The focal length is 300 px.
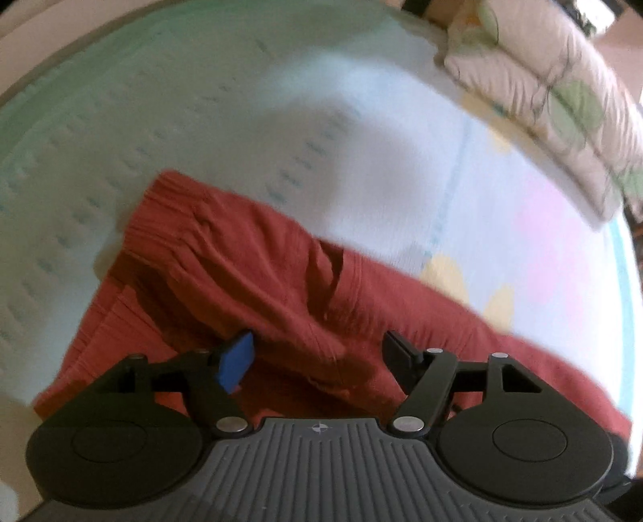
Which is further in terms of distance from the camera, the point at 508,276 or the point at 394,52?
the point at 394,52

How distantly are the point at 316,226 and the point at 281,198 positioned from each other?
0.040m

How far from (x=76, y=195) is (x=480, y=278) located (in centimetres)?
40.2

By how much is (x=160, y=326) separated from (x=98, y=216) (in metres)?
0.118

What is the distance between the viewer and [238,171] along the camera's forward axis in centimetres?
25.1

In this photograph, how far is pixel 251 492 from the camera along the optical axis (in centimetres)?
4.4

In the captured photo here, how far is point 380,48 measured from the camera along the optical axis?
43.1 centimetres

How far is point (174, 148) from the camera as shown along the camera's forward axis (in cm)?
24.3

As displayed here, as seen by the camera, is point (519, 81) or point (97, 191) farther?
point (519, 81)

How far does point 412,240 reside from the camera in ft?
0.904

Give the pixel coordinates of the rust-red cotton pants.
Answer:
[257,264]

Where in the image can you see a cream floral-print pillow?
(554,92)

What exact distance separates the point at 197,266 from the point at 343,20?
0.596m

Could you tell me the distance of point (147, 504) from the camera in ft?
0.119

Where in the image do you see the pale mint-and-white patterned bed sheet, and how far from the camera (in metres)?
(281,120), 0.292 metres

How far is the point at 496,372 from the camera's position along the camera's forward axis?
82 millimetres

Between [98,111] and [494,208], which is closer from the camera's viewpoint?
[98,111]

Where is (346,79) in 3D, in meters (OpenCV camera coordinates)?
(0.031, -0.276, 0.358)

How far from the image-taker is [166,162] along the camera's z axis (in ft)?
0.772

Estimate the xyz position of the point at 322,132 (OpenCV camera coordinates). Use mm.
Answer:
(-2, -155, 301)
